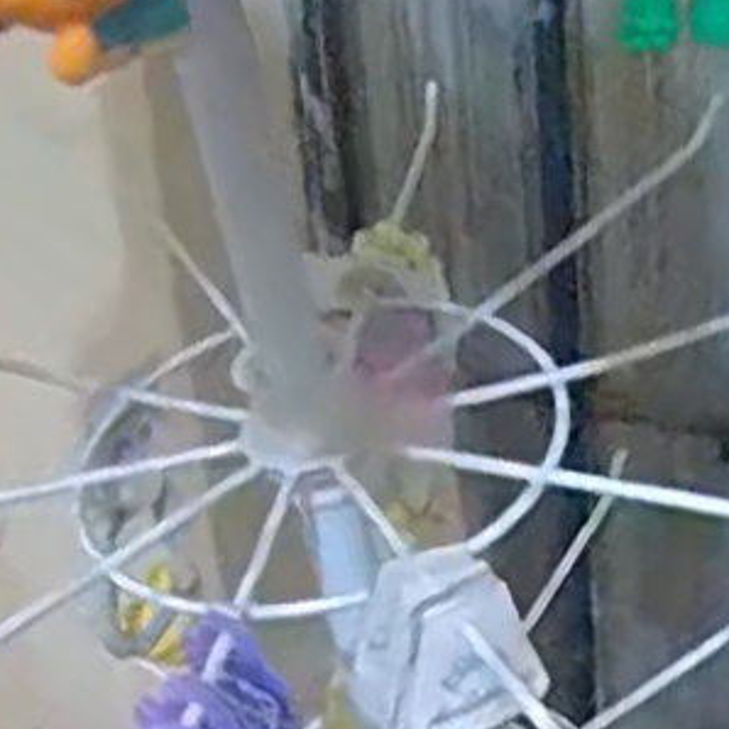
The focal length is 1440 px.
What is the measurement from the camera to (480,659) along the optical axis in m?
0.339

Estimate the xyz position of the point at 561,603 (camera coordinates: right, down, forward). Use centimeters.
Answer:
(12.6, 15.2, 93.6)

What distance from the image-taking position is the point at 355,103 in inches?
35.55

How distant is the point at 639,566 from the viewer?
3.108 ft

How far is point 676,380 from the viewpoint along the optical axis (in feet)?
2.762

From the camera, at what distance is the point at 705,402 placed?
843 millimetres

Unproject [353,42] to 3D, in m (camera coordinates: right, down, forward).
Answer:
(-0.007, -0.200, 0.884)

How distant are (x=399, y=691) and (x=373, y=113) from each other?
61.7 centimetres

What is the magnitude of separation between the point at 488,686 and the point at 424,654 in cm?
1.9

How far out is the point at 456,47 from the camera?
35.85 inches

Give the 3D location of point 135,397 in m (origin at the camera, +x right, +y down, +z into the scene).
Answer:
(-0.071, 0.010, 0.448)

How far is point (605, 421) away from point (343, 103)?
0.255 meters

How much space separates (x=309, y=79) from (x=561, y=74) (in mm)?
159

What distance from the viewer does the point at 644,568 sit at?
95.0cm

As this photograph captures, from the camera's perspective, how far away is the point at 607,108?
0.817 m

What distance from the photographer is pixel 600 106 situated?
81.4 centimetres

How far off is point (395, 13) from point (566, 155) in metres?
0.153
